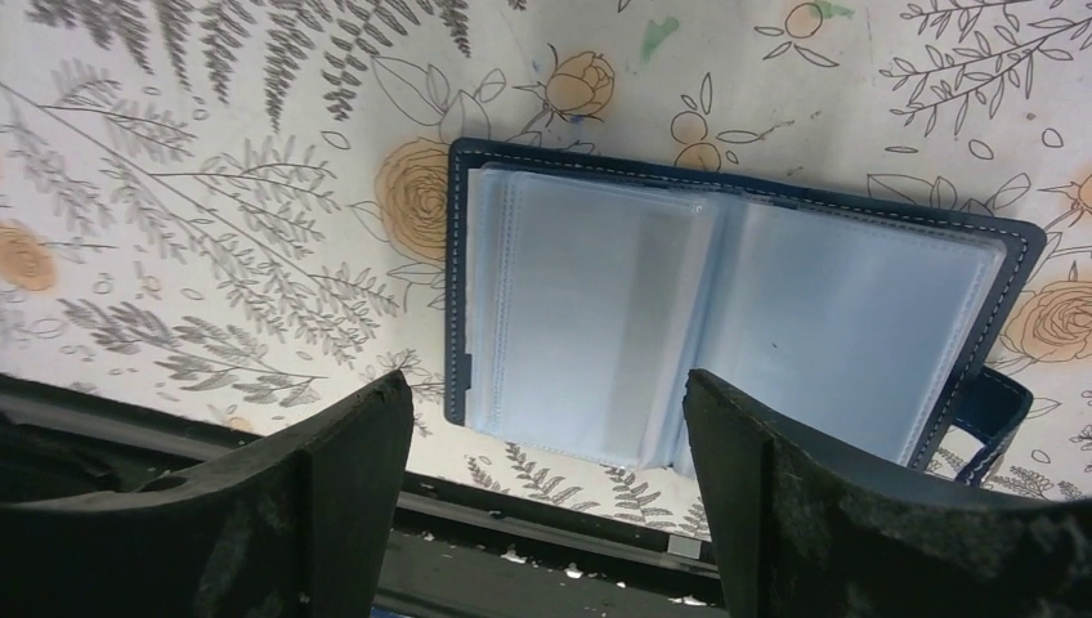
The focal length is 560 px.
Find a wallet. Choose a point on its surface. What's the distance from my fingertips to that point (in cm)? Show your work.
Where the fingertips would meet: pixel (548, 384), depth ~ 14.9 cm
Wallet: pixel (643, 271), depth ~ 15.8 cm
Forward = object depth - fingertip depth = 15.8 - 14.9 = 0.9 cm
Right of the fingertips ~ 2.7 cm
Down from the fingertips ~ -3.1 cm
Total distance = sqrt(forward**2 + right**2 + down**2) = sqrt(0.9**2 + 2.7**2 + (-3.1)**2) = 4.2 cm
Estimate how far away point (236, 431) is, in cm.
23.6
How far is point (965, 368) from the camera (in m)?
0.149
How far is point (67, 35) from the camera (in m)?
0.171
